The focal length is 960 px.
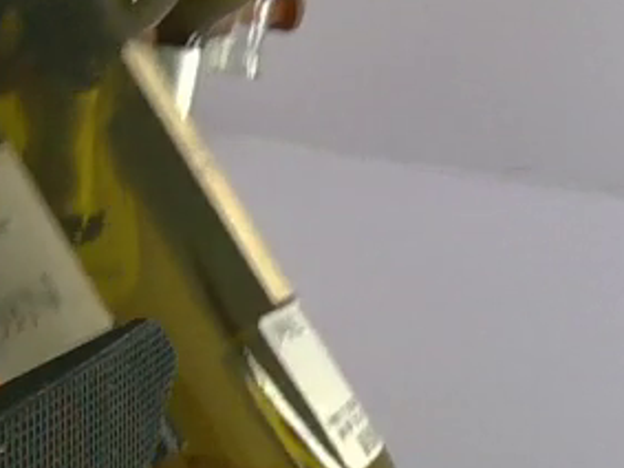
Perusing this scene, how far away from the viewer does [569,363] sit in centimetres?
98.6

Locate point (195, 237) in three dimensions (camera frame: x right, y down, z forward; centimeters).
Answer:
(-2.7, 0.1, 23.7)

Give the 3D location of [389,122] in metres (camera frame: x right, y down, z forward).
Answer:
(0.089, -0.124, 1.066)

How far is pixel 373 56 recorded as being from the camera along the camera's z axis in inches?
38.35

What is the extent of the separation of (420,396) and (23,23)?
2.628ft

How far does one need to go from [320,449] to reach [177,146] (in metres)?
0.082

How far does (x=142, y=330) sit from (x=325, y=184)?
3.270 feet

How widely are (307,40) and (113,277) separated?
775 mm

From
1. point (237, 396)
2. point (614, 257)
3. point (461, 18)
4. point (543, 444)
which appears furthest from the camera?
point (614, 257)

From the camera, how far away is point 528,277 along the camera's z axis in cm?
104.2

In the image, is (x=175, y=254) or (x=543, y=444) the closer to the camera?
(x=175, y=254)

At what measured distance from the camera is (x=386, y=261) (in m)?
1.075

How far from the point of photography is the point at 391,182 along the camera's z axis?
1.127 meters

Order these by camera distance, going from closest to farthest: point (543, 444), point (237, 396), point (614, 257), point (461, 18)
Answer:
point (237, 396)
point (461, 18)
point (543, 444)
point (614, 257)

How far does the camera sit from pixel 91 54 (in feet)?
0.802

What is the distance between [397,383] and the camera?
1004 millimetres

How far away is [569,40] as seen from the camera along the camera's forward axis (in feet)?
2.838

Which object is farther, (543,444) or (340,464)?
(543,444)

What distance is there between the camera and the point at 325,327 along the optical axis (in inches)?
41.22

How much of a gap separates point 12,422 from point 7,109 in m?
0.150

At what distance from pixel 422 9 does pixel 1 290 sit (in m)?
0.710

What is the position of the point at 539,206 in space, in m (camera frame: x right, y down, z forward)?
(0.264, -0.032, 1.081)

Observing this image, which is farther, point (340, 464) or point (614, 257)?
point (614, 257)
